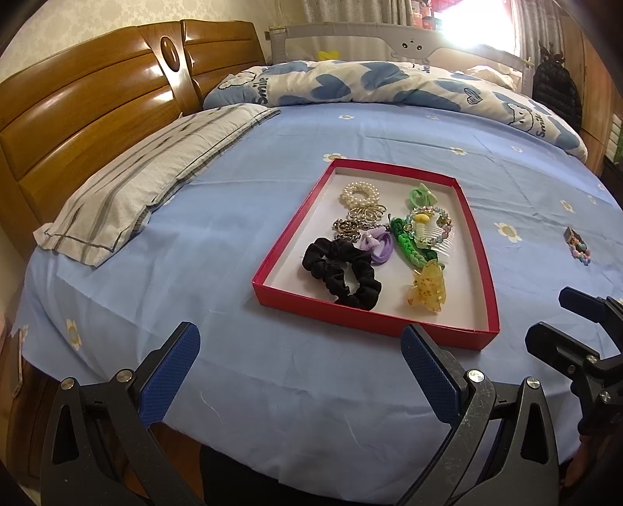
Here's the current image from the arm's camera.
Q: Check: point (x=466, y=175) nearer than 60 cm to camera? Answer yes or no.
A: Yes
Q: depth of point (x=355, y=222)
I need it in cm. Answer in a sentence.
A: From where the picture was taken, point (x=355, y=222) is about 28.3 cm away.
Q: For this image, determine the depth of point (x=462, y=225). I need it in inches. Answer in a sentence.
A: Point (x=462, y=225) appears at a camera distance of 10.6 in.
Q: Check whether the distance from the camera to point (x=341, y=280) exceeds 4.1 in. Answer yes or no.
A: Yes
